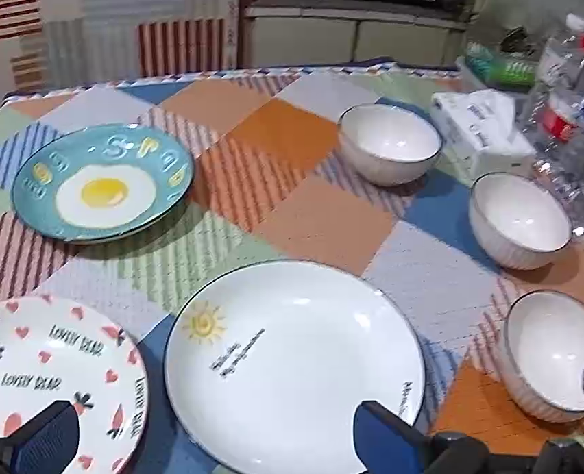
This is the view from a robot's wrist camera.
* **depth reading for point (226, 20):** 135 cm
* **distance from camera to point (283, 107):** 68 cm
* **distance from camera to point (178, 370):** 36 cm
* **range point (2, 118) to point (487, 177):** 63 cm
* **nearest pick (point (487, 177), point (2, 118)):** Point (487, 177)
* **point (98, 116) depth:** 64 cm
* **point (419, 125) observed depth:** 59 cm
